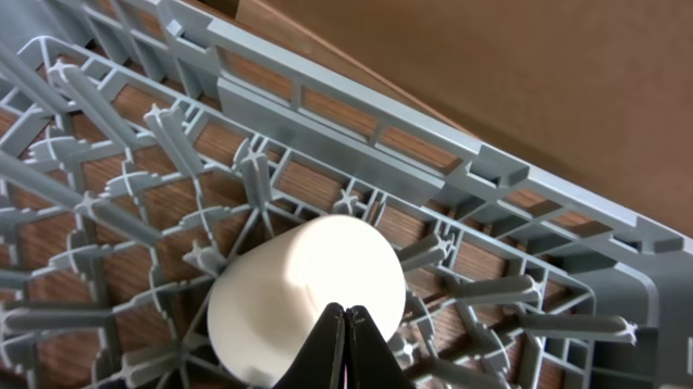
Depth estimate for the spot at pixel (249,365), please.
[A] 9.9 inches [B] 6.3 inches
B
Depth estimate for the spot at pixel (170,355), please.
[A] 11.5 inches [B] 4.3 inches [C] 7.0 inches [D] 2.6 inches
C
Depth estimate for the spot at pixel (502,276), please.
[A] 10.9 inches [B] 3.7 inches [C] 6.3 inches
A
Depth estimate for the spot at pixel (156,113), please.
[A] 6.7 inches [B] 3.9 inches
A
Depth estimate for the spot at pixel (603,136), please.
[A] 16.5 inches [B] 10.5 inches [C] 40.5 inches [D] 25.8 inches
B
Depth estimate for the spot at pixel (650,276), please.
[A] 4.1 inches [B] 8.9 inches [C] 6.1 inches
B
